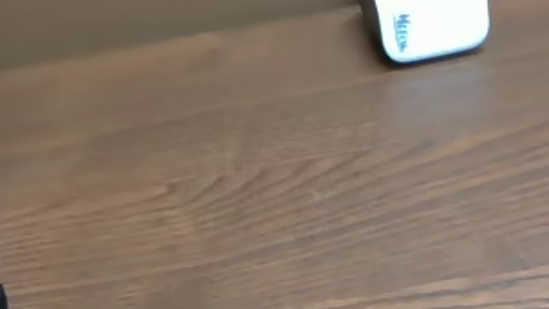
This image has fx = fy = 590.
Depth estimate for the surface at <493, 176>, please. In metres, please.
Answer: 0.358
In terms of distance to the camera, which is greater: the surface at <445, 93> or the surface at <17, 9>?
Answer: surface at <17, 9>
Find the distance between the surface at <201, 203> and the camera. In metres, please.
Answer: 0.387
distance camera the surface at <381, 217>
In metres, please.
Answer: 0.347
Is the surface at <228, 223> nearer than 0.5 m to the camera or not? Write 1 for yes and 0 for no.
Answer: 1
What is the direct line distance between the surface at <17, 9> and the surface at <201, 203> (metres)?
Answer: 0.368
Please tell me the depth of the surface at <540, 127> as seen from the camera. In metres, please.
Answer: 0.387
